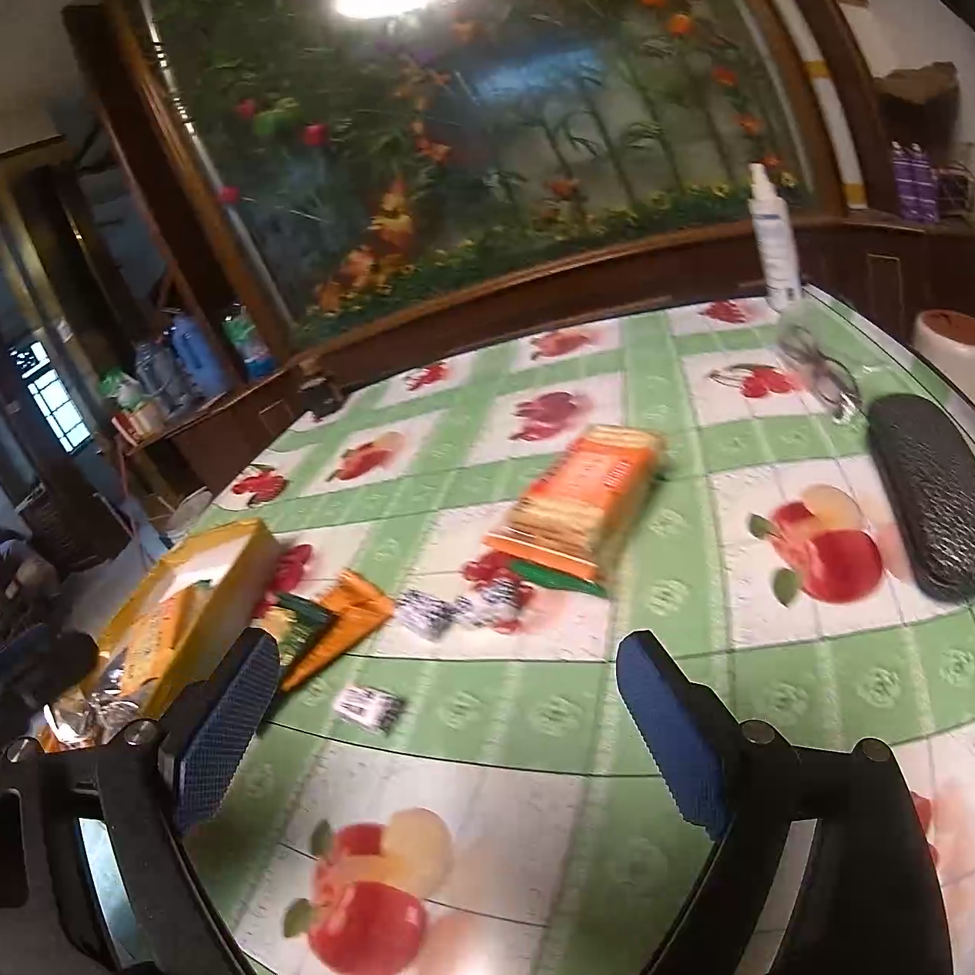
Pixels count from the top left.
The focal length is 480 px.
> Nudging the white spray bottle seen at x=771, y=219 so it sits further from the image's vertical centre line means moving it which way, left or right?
right
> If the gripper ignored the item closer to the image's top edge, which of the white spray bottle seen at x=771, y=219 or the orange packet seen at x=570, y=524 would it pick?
the orange packet
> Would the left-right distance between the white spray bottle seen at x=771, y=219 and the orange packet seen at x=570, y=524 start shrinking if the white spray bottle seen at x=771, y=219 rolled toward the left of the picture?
yes
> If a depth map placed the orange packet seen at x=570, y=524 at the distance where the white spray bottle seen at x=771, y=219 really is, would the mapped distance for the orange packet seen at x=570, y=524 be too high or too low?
too high
